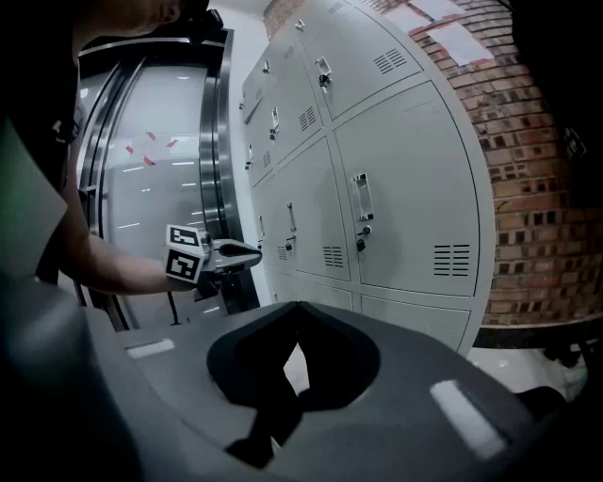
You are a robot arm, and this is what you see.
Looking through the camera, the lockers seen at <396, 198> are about 25.0 cm away.
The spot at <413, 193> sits 22.2 cm from the camera.
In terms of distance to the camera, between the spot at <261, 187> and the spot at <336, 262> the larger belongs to the spot at <261, 187>.
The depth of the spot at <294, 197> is 50.2 cm.
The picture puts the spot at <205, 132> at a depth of 78.8 cm.
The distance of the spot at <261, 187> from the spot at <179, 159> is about 68.5 cm.
